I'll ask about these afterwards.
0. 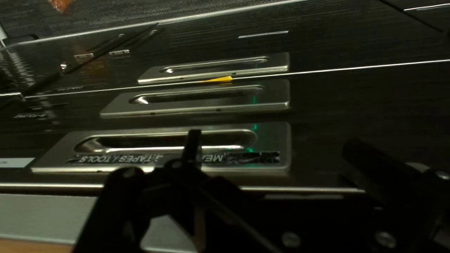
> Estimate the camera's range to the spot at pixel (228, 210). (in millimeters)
The camera is 81 mm from the spot at pixel (228, 210).
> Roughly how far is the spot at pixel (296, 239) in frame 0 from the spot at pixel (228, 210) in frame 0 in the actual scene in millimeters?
It's about 22 mm.
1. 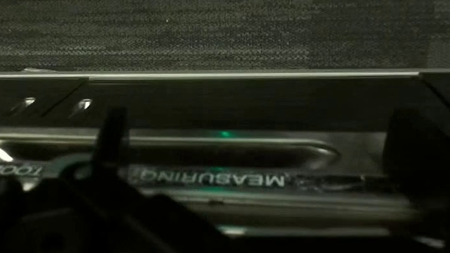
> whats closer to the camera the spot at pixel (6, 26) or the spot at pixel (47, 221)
The spot at pixel (47, 221) is closer to the camera.
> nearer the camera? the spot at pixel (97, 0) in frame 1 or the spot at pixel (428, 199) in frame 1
Looks like the spot at pixel (428, 199) in frame 1.
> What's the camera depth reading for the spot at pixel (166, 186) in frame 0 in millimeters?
Depth: 112 mm.
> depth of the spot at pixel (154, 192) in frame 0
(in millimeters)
Roughly 111 mm.
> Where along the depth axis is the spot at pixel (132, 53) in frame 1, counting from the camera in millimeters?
1047 mm.
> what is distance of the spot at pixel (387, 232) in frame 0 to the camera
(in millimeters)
Looks like 69 mm.
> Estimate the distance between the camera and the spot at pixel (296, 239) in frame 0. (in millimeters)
It's roughly 70 mm from the lens.
